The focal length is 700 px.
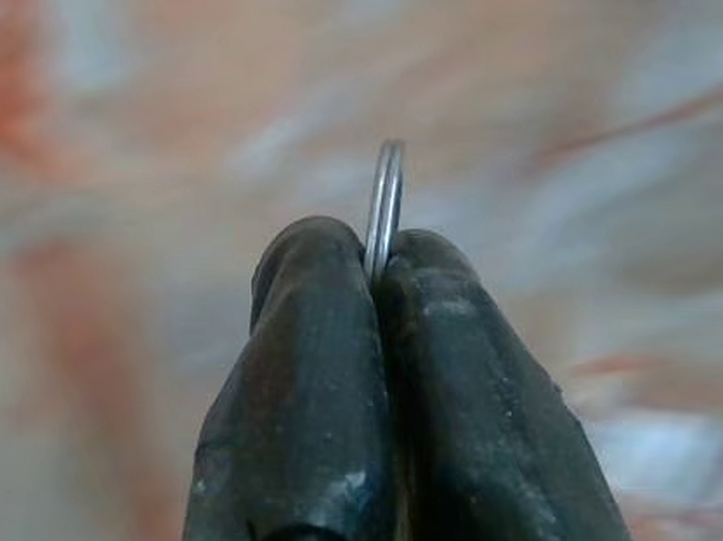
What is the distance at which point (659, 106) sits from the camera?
0.18 metres

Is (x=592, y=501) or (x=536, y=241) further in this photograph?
(x=536, y=241)

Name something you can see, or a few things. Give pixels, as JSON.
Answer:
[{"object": "thin key ring", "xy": [387, 198]}]

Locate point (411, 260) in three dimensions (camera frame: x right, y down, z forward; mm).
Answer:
(5, -1, 80)

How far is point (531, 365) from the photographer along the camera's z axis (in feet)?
0.22

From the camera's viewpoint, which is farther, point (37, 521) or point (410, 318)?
point (37, 521)

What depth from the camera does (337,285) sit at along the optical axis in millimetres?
72

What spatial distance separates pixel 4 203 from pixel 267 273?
96 millimetres

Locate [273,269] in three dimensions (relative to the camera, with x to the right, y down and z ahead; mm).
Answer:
(-11, 0, 81)

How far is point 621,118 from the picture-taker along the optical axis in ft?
0.60

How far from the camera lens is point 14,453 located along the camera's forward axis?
7.43 inches

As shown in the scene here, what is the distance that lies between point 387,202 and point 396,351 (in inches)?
1.74

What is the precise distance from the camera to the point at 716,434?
0.29m

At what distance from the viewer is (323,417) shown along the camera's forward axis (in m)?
0.06

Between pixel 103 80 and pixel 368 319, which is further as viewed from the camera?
pixel 103 80

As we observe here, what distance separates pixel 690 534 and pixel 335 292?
1.040ft

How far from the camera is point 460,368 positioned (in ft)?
0.21

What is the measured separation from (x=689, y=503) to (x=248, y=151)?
0.840ft
